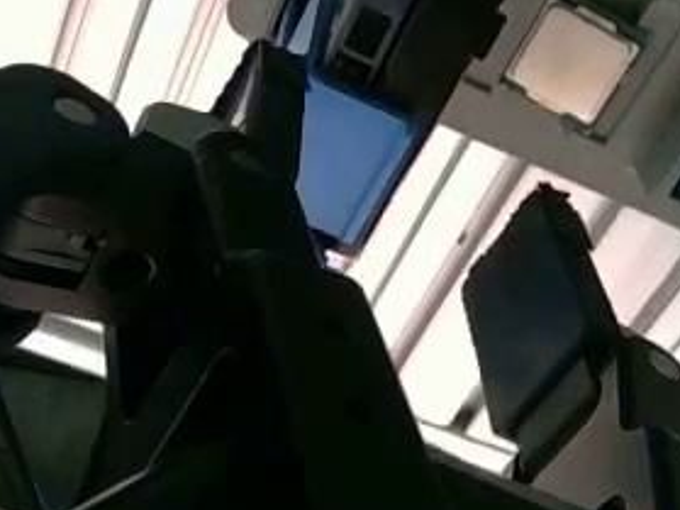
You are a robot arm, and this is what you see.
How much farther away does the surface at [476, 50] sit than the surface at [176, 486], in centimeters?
8.3
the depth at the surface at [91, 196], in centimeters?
9.9
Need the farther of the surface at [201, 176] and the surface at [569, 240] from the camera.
surface at [569, 240]
